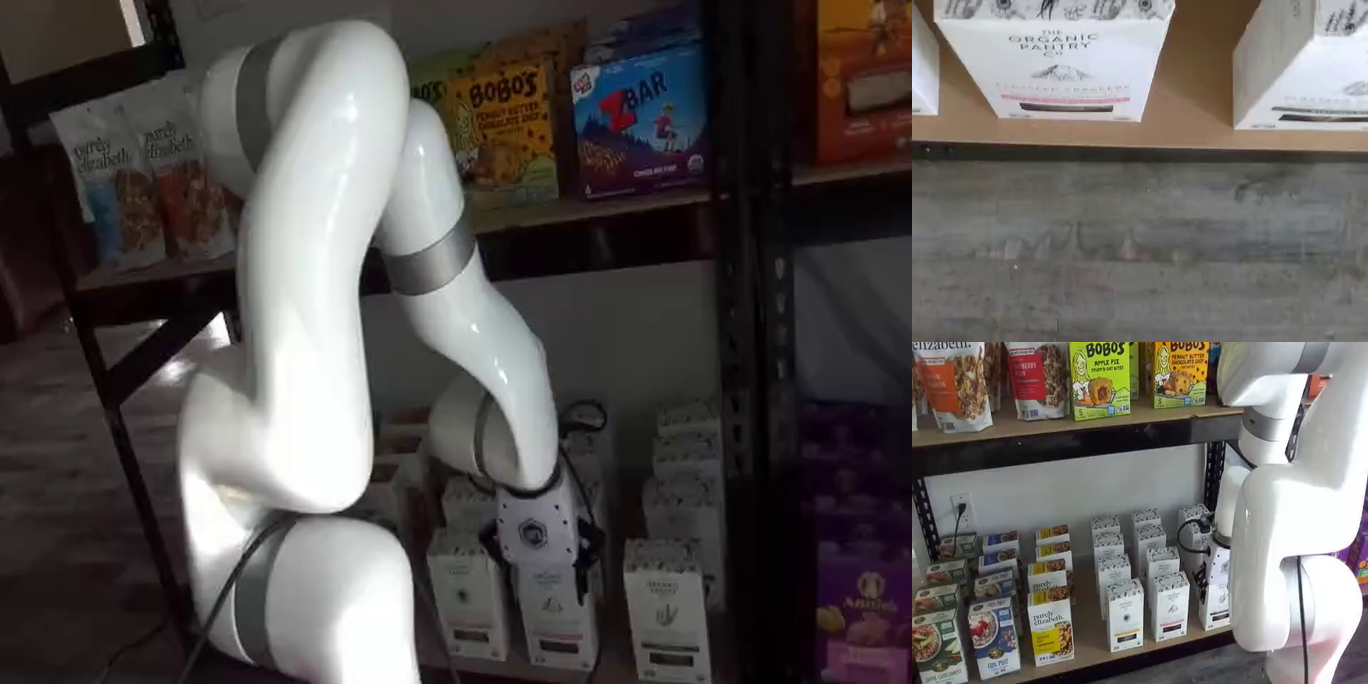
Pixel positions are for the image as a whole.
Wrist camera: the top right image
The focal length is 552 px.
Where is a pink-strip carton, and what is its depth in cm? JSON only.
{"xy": [1065, 63], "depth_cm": 33.2}
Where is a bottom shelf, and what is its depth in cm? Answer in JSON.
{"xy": [1193, 92], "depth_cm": 46.2}
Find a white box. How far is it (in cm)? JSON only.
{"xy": [1317, 69], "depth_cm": 31.8}
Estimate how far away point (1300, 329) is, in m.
0.506
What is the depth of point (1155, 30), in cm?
29.2
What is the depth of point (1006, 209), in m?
0.526
